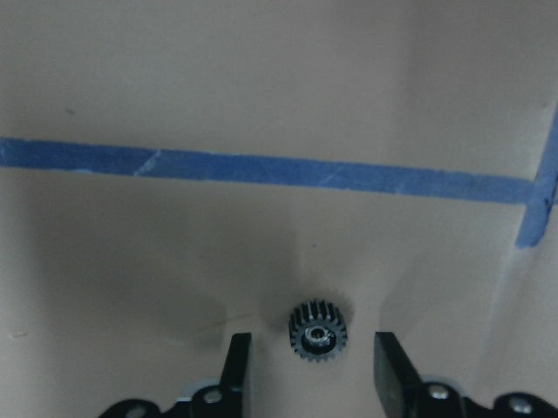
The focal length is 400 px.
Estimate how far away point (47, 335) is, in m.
0.159
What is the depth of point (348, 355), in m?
0.166
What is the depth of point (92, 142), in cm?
13.3
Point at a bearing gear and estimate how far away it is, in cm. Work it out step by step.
Position in the image: (316, 326)
Endpoints: (314, 299), (321, 359)
Size in pixels = sqrt((321 - 314)^2 + (359 - 299)^2) = 60 px
Actual size: about 2.3 cm
Depth = focal length * actual size / size in pixels = 400 * 2.3 / 60 = 15.3 cm
